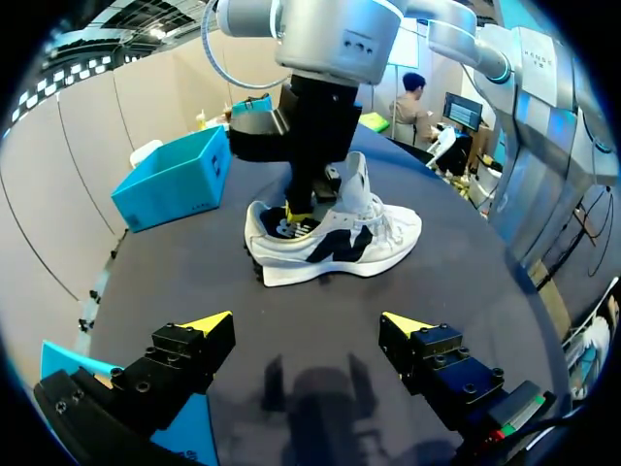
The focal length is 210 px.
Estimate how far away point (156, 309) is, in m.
0.277
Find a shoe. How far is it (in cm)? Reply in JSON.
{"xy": [361, 237], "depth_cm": 28.0}
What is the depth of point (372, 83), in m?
0.125
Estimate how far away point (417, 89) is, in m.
1.325
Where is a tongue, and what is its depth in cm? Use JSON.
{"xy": [354, 193], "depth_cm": 23.5}
